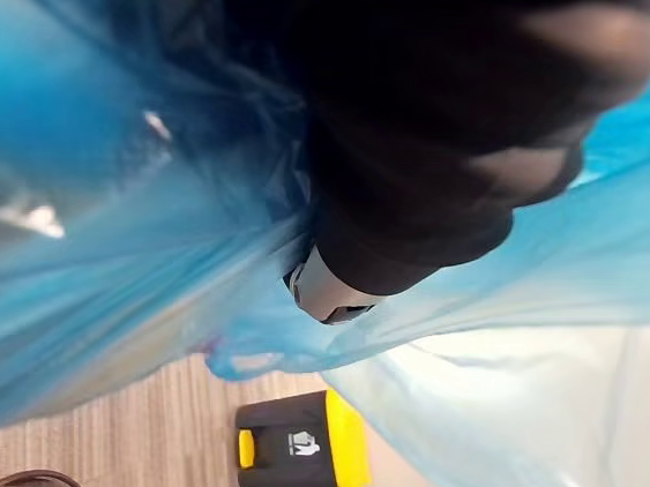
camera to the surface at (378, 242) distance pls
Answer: 79 mm.
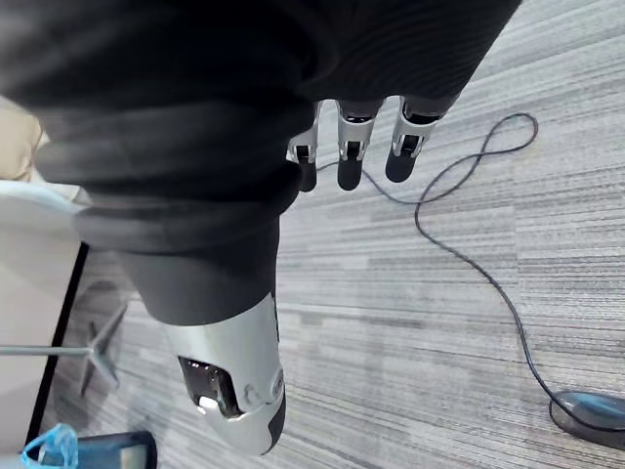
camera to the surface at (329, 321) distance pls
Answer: 787 mm.
